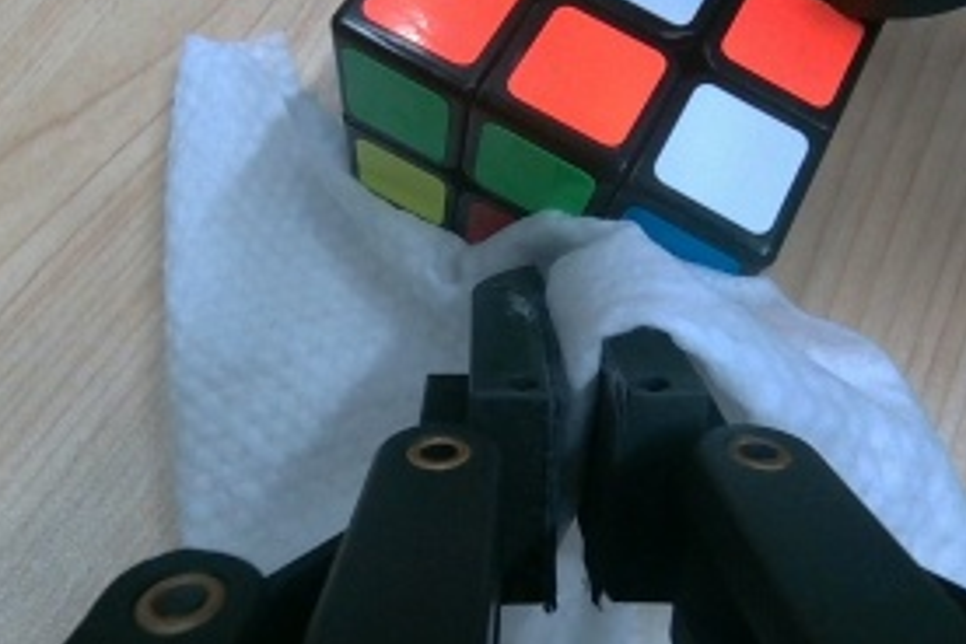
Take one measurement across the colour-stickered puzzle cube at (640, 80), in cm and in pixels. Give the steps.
Real span ~ 6.1 cm
Edges: (341, 80), (855, 80)
Span in pixels = 855 - 341 = 514 px
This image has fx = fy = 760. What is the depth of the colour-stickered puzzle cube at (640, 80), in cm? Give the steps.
Distance = focal length * real span / span in pixels = 760 * 6.1 / 514 = 9.0 cm
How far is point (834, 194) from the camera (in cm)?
14.8
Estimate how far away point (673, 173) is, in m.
0.08
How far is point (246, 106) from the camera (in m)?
0.14
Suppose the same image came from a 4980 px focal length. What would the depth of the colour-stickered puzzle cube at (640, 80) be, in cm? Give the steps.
Distance = focal length * real span / span in pixels = 4980 * 6.1 / 514 = 59.1 cm
